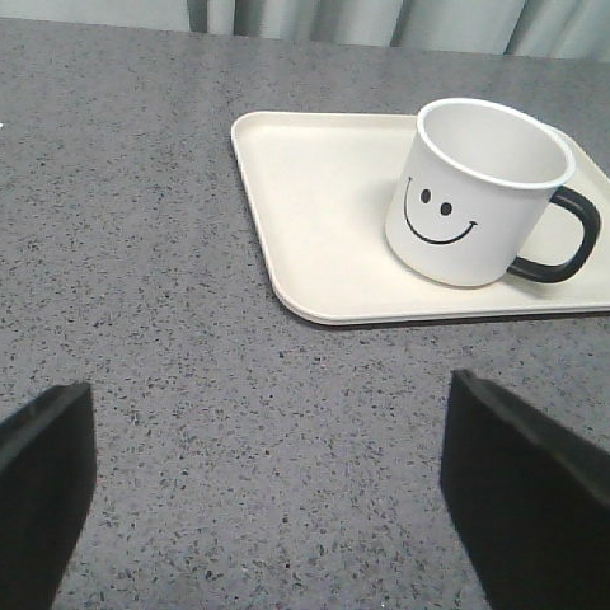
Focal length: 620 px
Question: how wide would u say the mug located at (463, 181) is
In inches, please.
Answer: 4.5

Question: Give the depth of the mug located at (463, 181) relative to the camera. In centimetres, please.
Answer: 34.2

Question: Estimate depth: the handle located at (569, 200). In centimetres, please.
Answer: 35.5

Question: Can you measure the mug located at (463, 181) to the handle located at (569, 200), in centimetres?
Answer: 6.6

